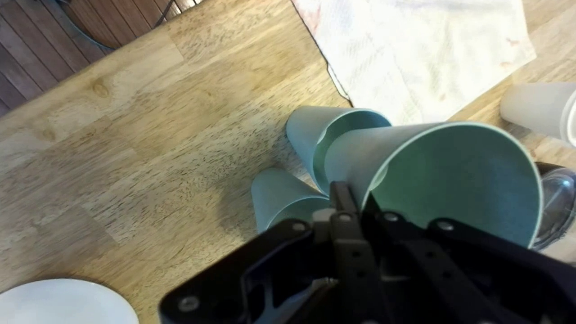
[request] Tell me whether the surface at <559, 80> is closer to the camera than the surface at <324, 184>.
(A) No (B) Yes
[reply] (A) No
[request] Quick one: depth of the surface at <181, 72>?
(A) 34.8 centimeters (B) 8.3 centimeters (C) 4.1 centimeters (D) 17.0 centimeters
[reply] (A) 34.8 centimeters
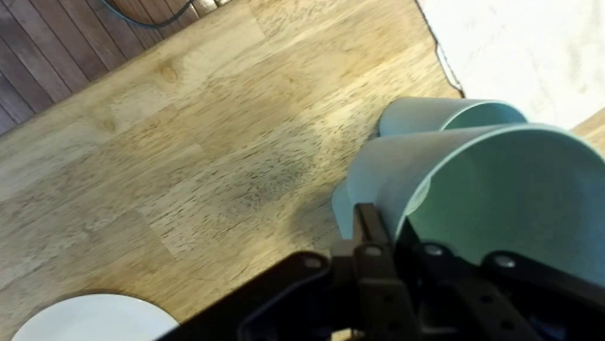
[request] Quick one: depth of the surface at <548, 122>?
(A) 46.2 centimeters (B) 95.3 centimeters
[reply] (A) 46.2 centimeters
